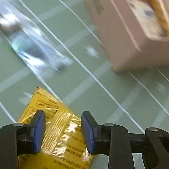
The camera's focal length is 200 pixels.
(1) Need depth of the yellow packet at (59, 132) from the camera. Round it.
Solution: Measured from the camera, the yellow packet at (59, 132) is 5 inches away.
(2) Which is closer: point (164, 85), point (107, 78)?
Solution: For point (164, 85) versus point (107, 78), closer to the camera is point (107, 78).
(3) I'm trying to tell which is farther from the camera, point (67, 131) or point (154, 60).
Solution: Of point (67, 131) and point (154, 60), the one sitting further away is point (154, 60).
(4) What's the camera's distance to point (104, 109)? Round it.
Solution: Seen from the camera, point (104, 109) lies at a depth of 9 inches.
(5) Determine whether point (148, 56) is located at a distance greater than 4 inches from the camera. (yes/no)
Solution: Yes.
(6) Tell me how far into the scene point (84, 78) sits, measured from the camera. Round it.
Solution: Point (84, 78) is at a depth of 9 inches.
